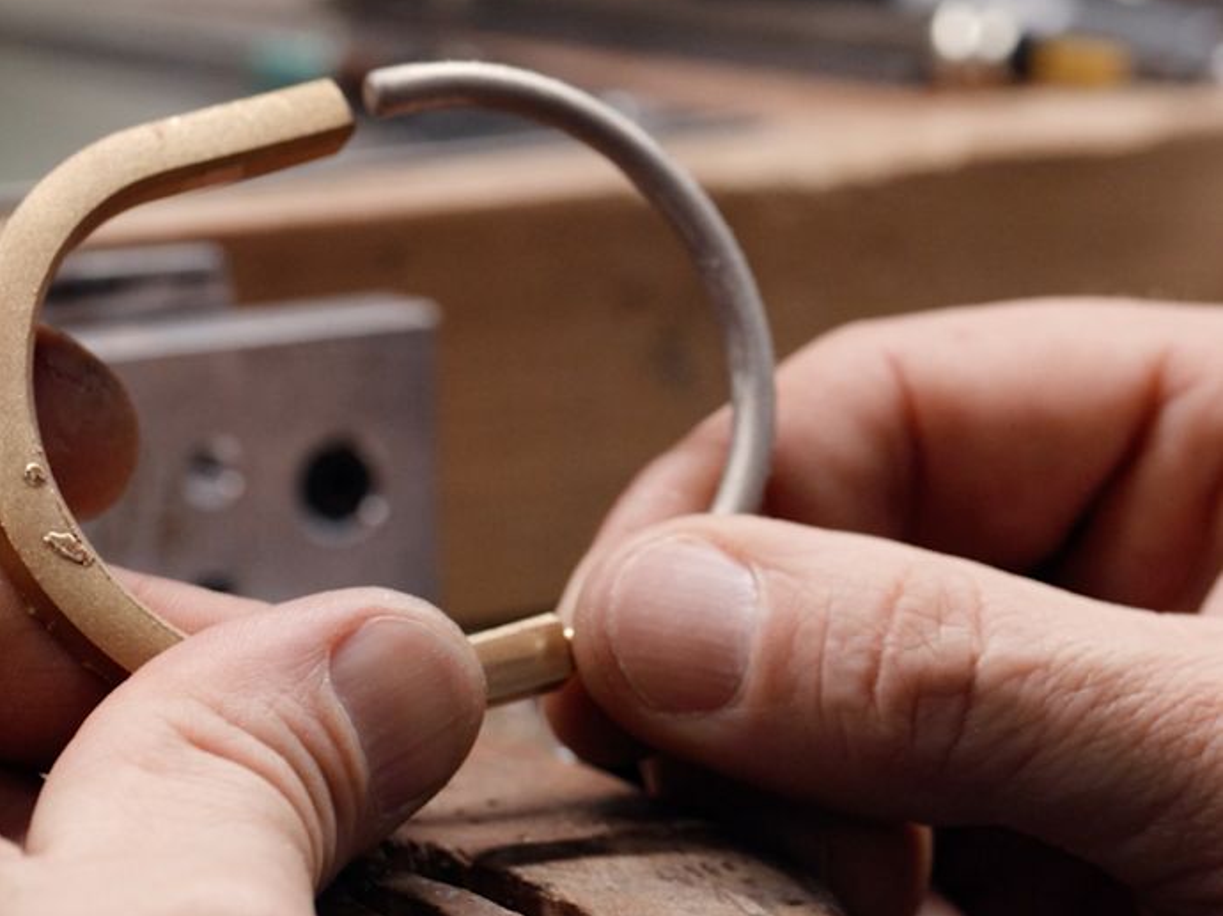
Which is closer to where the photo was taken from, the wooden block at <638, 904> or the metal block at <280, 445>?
The wooden block.
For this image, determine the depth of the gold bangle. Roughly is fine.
0.35 m.
